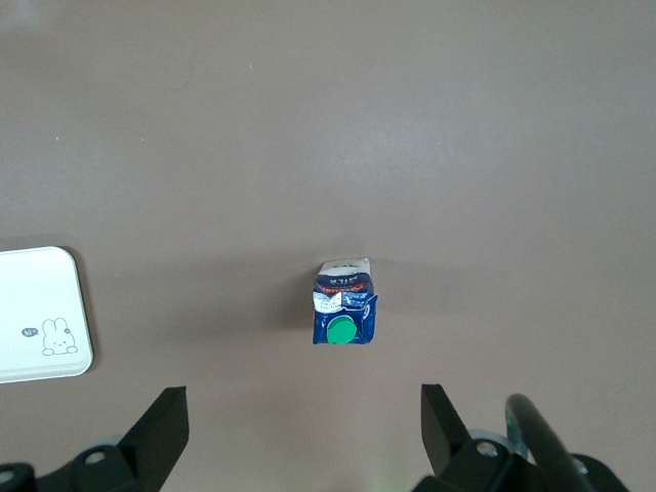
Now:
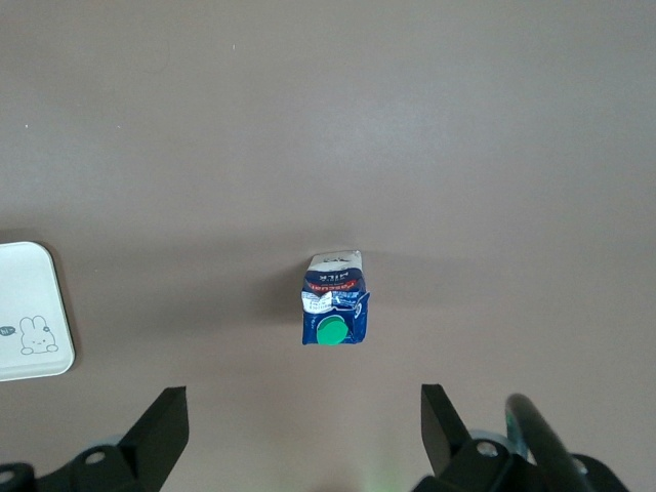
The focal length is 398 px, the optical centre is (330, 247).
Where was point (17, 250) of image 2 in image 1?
[43, 254]
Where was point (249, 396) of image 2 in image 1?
[259, 400]
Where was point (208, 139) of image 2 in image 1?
[225, 151]
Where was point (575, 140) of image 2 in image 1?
[576, 153]
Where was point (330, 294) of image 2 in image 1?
[340, 295]
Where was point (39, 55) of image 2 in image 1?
[72, 74]
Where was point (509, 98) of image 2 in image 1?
[512, 113]
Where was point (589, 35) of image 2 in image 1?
[587, 54]
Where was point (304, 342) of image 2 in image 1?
[315, 342]
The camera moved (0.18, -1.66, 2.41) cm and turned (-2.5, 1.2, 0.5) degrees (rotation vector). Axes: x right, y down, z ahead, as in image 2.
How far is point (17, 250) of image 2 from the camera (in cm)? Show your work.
Match in image 1: (43, 254)
Lens distortion: small
Corrected for the turn = (43, 254) rotated by (2.5, -1.2, -0.5) degrees = (30, 239)
Disparity in x = 30 − 17 = 13 px
Pixels from centre = 30 − 330 = -300 px
Depth = (focal length × move right − pixels from centre × move ahead) ÷ disparity = (398 × 0.18 − (-300) × 2.41) ÷ 13 = (71.64 − (-723)) ÷ 13 = 794.64 ÷ 13 = 61.1 cm
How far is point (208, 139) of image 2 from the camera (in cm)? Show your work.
Match in image 1: (225, 151)
Lens distortion: small
Corrected for the turn = (225, 151) rotated by (2.5, -1.2, -0.5) degrees = (214, 133)
Disparity in x = 214 − 208 = 6 px, too small to triangulate
Depth by eye ≈ 58.2 cm
